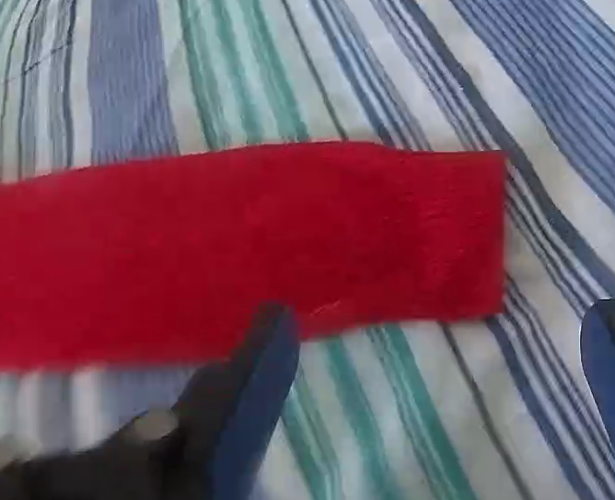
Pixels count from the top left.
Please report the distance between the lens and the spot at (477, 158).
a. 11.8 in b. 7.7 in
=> b
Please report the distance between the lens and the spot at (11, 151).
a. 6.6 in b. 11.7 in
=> b
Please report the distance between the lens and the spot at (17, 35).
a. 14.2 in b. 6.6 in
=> a
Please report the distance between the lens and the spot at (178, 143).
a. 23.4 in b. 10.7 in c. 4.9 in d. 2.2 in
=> b
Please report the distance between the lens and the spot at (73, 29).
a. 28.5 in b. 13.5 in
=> b
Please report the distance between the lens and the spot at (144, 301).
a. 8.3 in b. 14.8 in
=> a
